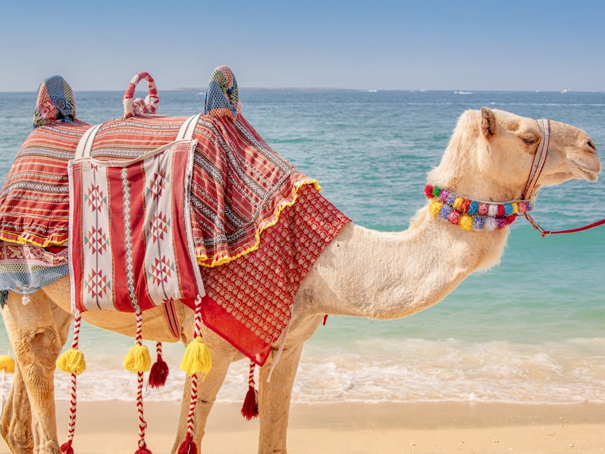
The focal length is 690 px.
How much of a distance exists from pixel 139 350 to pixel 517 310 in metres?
7.09

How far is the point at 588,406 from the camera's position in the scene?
18.7 ft

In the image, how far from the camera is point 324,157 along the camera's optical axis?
2480 cm

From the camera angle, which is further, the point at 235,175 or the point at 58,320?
the point at 58,320

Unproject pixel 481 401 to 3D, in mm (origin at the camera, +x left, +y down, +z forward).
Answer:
(-1514, 1474, 5823)

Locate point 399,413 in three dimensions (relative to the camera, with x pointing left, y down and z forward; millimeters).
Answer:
(-777, 1501, 5531)

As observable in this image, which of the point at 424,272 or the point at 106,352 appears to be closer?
the point at 424,272

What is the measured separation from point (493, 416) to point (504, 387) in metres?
0.77

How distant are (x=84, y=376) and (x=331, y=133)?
99.3ft

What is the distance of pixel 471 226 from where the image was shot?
283 centimetres

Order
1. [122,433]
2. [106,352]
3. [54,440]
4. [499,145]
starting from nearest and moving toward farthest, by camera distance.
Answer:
1. [499,145]
2. [54,440]
3. [122,433]
4. [106,352]

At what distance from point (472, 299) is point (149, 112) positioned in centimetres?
671

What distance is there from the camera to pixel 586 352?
23.9 feet

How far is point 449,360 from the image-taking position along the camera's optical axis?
278 inches

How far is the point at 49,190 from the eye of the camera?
10.6 feet

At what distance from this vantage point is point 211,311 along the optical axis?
9.55ft

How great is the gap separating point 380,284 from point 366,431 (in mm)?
2565

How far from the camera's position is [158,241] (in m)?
2.96

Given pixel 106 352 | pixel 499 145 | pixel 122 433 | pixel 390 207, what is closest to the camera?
pixel 499 145

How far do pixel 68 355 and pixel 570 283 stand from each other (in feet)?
29.0

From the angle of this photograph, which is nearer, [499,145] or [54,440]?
[499,145]

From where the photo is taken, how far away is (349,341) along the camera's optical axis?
759cm

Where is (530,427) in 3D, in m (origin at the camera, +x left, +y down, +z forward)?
(-1.74, 1.53, 5.25)
